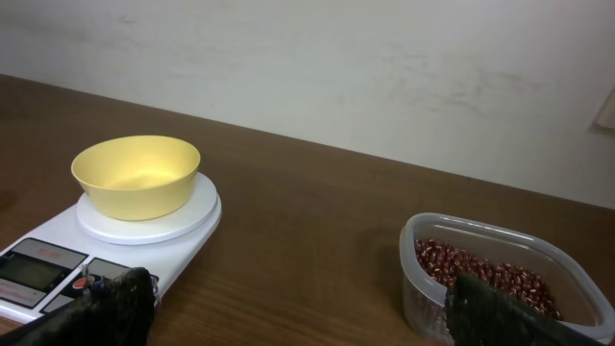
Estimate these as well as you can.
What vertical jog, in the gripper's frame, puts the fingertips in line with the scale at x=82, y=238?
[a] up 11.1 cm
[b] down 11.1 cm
b
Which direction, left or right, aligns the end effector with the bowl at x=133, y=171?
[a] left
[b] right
a
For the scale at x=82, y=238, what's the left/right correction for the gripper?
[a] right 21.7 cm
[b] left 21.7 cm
b
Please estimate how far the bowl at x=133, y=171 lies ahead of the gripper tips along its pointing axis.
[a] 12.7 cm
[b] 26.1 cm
b
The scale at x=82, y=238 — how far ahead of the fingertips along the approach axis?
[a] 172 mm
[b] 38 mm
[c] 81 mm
a
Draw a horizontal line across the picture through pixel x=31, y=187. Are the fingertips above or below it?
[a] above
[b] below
b
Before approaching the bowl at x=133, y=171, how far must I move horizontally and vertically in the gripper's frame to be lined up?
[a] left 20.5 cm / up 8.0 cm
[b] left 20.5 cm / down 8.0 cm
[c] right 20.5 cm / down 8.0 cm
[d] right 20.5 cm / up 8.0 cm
b
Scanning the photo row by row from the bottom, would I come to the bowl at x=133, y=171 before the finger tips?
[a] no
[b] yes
a
